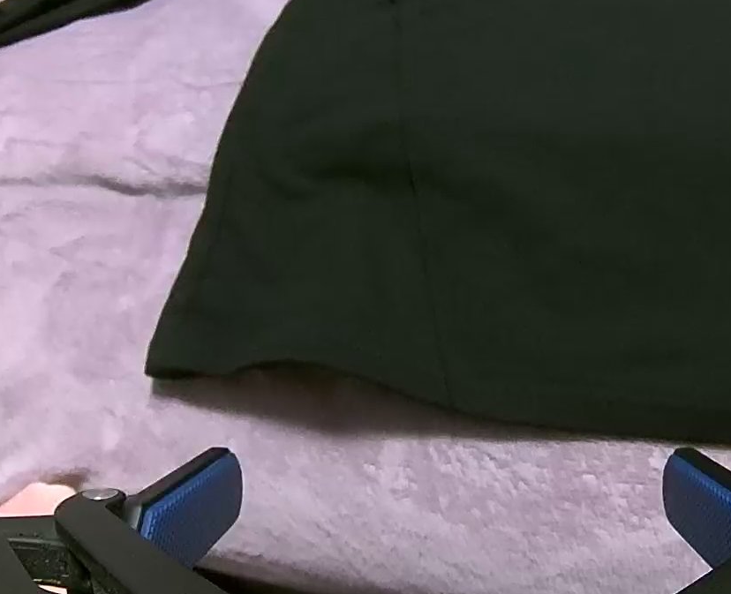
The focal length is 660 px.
[request] How much distance separates the camera from the spot at (544, 273)?
1. 163 millimeters 2. 254 millimeters
[reply] 2. 254 millimeters
[request] How much distance separates the camera from the spot at (688, 516)?
1. 118 millimeters 2. 73 millimeters
[reply] 1. 118 millimeters
[request] How much distance separates the camera from the spot at (574, 249)?
1. 550 millimeters 2. 256 millimeters 3. 119 millimeters 4. 56 millimeters
[reply] 2. 256 millimeters
